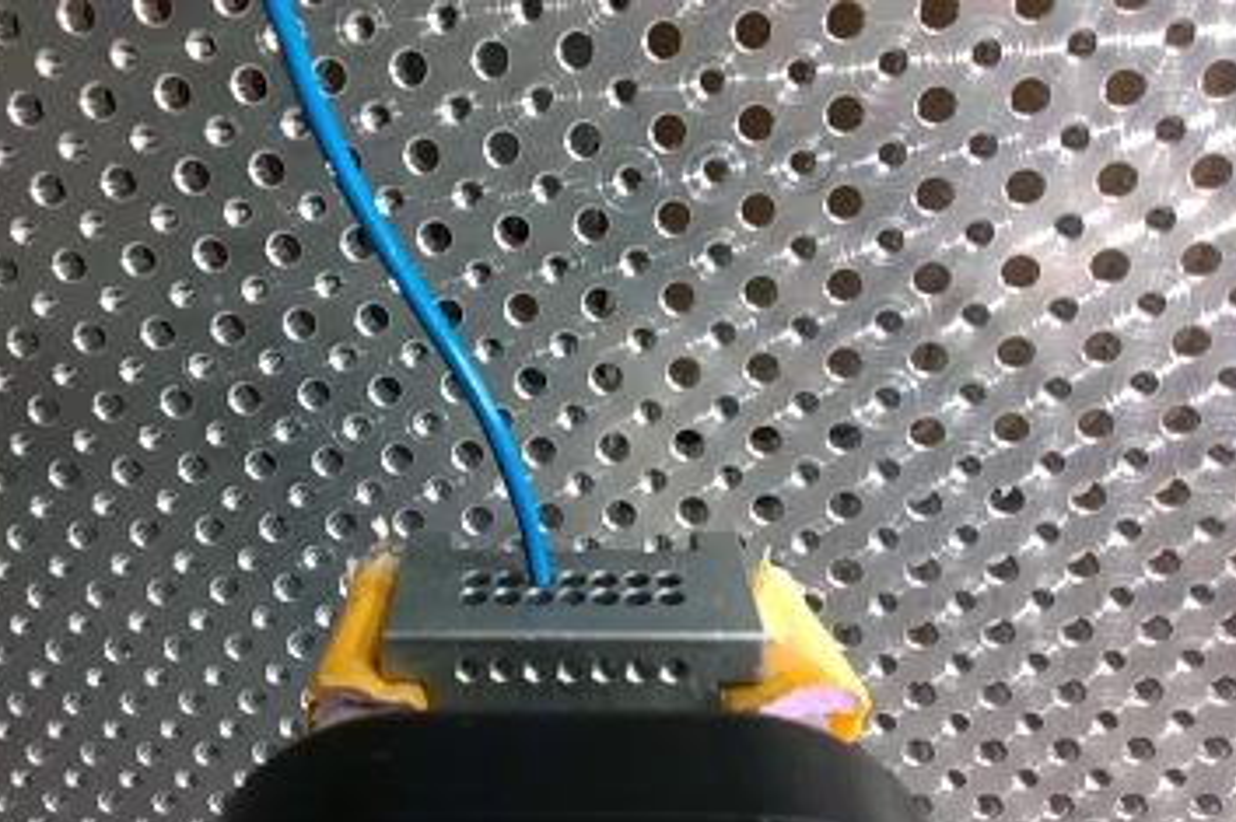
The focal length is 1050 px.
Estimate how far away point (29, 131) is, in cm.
26.8
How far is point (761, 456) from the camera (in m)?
0.278
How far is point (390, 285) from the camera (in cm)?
27.3
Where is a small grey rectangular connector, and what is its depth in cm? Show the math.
Position in the image: (639, 638)
Endpoints: (386, 622), (761, 622)
Size in pixels = 761 - 386 = 375 px
True size: about 4.3 cm
Depth = focal length * true size / size in pixels = 1050 * 4.3 / 375 = 12.0 cm
